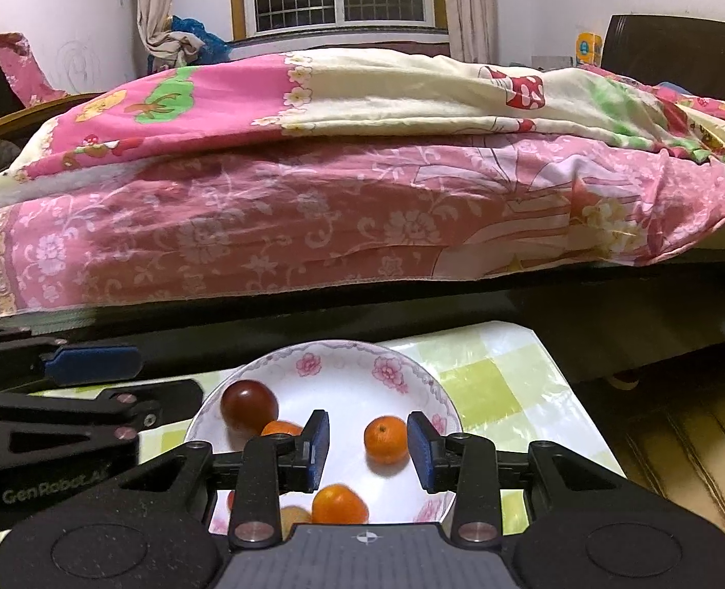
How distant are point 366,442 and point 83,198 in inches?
12.70

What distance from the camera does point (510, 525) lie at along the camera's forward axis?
184 millimetres

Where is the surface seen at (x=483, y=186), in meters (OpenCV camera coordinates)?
(0.096, -0.089, 0.288)

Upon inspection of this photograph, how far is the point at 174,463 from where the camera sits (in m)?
0.08

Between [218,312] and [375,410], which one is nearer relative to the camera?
[375,410]

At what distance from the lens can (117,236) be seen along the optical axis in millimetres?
274

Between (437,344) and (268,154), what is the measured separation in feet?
0.70

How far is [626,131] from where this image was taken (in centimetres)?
37.2

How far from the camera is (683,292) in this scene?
0.37m

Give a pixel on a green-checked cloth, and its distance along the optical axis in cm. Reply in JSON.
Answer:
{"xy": [495, 377], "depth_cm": 28.6}

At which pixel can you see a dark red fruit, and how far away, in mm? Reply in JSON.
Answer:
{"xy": [250, 405], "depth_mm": 238}

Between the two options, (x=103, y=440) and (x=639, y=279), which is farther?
(x=639, y=279)

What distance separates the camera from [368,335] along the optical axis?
328mm

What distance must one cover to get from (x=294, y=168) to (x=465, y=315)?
19.2cm

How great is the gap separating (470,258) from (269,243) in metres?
0.16

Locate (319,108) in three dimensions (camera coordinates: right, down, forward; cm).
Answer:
(-3.9, -16.9, 31.5)

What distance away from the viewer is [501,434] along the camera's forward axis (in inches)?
9.66

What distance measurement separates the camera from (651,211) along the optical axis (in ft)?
0.98

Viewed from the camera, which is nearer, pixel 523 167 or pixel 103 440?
pixel 103 440
